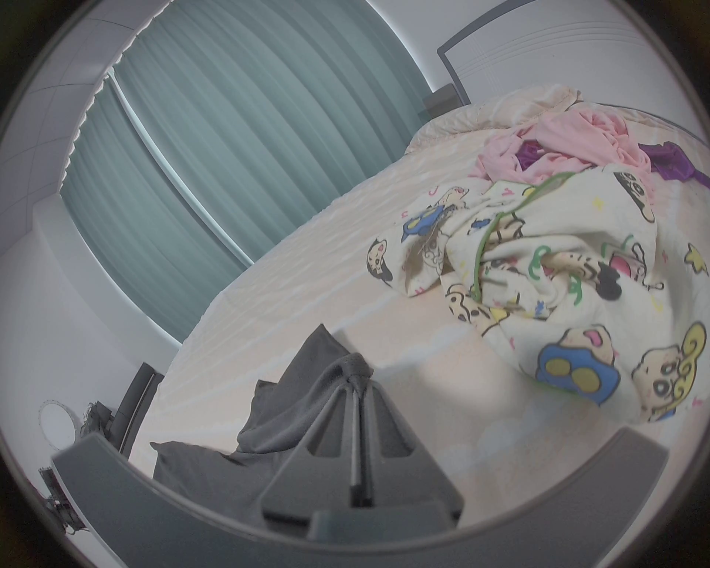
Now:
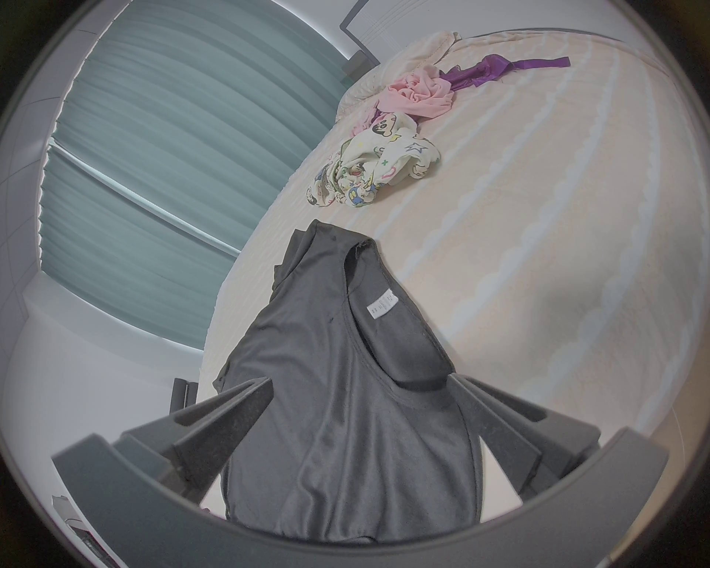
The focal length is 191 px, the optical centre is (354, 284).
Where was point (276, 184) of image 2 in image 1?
[315, 202]
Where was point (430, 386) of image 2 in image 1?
out of view
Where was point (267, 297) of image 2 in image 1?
[236, 411]
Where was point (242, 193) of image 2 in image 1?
[274, 199]
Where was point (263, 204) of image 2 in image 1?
[293, 219]
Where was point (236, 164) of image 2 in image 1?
[279, 165]
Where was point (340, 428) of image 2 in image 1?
out of view
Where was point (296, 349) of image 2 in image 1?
out of view
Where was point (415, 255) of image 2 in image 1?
out of view
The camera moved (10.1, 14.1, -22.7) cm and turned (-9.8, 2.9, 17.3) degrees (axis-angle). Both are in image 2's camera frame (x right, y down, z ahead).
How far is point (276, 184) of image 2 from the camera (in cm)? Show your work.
In image 1: (315, 202)
Lens distortion: too large to triangulate
Estimated depth ≈ 134.1 cm
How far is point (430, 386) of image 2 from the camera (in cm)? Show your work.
In image 1: out of view, so can't triangulate
Estimated depth ≈ 12.8 cm
